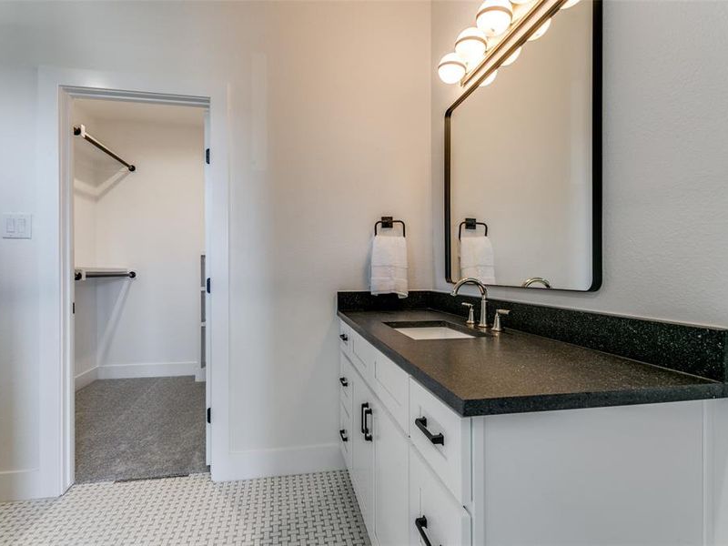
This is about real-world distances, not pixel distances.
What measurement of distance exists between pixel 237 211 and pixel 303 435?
3.91 feet

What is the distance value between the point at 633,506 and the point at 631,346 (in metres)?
0.36

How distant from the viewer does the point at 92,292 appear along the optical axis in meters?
3.28

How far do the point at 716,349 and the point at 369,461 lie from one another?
102cm

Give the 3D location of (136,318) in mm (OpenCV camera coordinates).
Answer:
(-2097, 424, 3413)

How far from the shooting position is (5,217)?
1647 mm

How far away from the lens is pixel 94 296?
331 centimetres

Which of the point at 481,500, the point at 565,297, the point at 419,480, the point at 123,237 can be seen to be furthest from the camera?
the point at 123,237

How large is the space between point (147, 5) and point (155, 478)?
90.4 inches

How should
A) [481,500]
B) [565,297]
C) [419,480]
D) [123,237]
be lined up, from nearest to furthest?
1. [481,500]
2. [419,480]
3. [565,297]
4. [123,237]

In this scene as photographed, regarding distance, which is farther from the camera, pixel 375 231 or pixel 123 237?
pixel 123 237

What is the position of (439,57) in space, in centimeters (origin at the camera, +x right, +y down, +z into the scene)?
(39, -112, 196)

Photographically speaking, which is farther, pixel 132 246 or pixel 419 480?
pixel 132 246

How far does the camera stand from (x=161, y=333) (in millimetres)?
3450

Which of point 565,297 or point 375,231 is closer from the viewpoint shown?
point 565,297

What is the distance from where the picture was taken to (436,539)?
787 mm

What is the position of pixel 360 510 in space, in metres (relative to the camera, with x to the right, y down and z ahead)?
(-0.01, 0.98, 1.55)

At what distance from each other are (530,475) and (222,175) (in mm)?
1722

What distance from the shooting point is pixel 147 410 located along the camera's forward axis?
8.67ft

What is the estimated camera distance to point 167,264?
3466 millimetres

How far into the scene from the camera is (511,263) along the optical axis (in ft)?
4.76

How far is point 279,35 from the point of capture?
189 centimetres

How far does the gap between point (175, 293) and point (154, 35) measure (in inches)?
90.4
